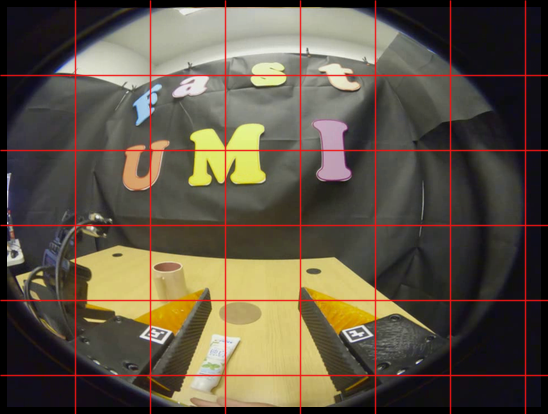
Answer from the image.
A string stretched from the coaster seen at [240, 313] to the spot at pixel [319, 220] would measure fifty-two centimetres.
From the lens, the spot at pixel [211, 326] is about twenty-seven centimetres away.
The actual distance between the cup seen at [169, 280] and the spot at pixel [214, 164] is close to sixty-one centimetres.
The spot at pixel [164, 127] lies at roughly eighty centimetres from the camera.
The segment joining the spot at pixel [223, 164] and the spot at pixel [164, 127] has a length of fifty-one centimetres.
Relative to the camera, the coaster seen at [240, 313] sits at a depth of thirty-three centimetres.
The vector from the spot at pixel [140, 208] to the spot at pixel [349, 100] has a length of one hundred twenty-four centimetres.
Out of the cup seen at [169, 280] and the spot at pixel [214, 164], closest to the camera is the cup seen at [169, 280].
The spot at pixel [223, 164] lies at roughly seventy-seven centimetres from the camera.
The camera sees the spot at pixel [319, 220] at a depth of seventy-three centimetres.
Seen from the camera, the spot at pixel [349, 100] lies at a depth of sixty-seven centimetres.
